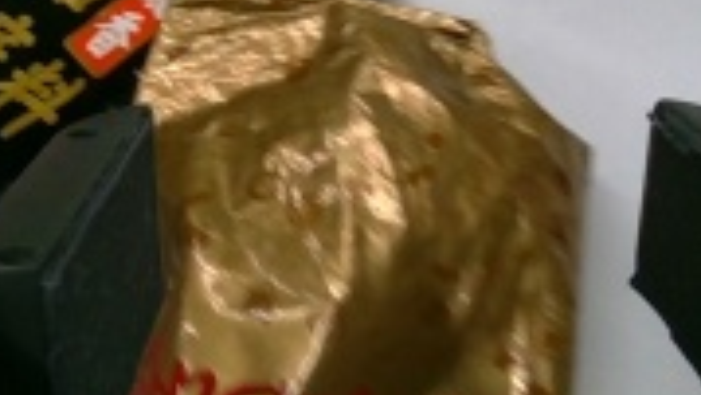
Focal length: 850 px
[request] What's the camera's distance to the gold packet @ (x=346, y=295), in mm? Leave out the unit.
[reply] 130
